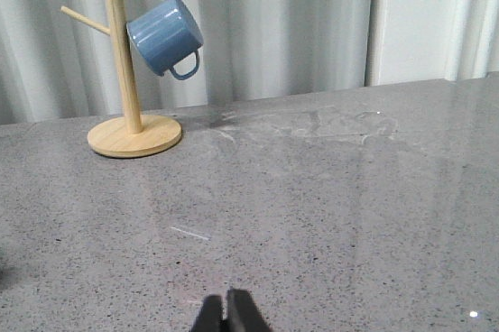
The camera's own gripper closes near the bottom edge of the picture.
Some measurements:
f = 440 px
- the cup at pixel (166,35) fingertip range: 449 mm
